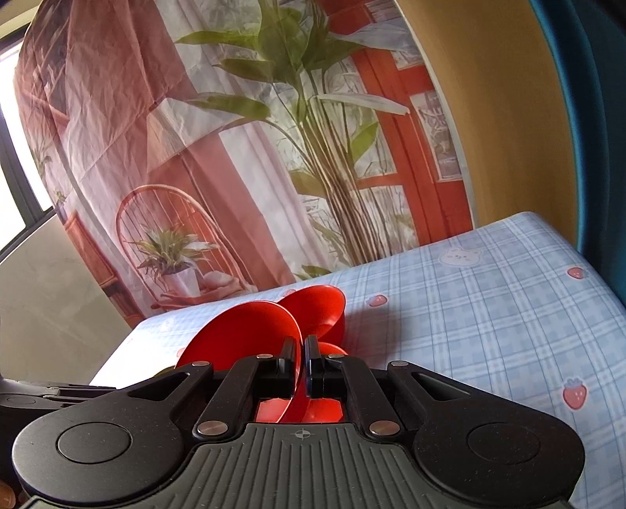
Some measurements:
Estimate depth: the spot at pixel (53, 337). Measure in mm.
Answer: ~938 mm
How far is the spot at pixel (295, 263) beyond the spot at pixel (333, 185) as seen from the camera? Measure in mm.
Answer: ~132 mm
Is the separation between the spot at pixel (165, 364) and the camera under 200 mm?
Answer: No
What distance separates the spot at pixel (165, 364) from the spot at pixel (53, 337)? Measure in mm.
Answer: ~974 mm
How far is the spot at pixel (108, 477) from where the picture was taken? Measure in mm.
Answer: ~35 mm
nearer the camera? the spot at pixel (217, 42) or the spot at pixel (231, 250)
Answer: The spot at pixel (217, 42)
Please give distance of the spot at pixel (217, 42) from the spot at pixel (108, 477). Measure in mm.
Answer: ~588 mm
